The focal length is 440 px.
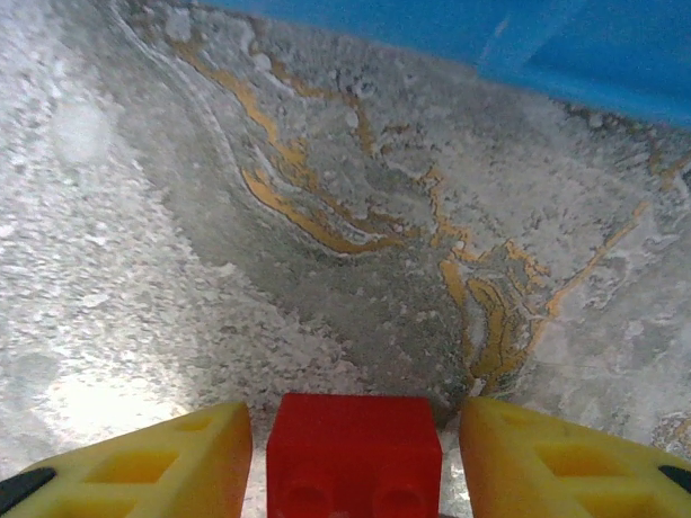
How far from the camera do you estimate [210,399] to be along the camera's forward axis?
0.098m

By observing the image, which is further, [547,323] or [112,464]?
[547,323]

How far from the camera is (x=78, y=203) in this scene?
0.091 m

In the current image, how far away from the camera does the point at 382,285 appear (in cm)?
9.2

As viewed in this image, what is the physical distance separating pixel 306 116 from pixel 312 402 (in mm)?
58

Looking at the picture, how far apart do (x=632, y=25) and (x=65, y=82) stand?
0.109m

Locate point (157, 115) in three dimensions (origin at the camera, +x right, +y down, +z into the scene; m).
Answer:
(-0.037, -0.028, 0.087)

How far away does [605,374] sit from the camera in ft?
0.308

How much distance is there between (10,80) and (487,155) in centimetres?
9.5

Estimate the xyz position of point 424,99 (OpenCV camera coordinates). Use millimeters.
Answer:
(15, -31, 85)

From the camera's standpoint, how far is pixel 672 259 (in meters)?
0.089

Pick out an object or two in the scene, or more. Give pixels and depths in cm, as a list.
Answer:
- blue bin (576, 41): 8.1 cm
- red brick (351, 457): 7.7 cm

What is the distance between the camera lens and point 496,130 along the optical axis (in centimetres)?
8.5

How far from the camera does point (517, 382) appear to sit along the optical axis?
0.311 ft

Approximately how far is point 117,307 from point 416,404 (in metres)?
0.067

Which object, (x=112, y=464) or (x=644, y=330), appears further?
(x=644, y=330)

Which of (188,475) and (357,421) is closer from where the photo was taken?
(188,475)

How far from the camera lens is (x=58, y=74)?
8.6cm
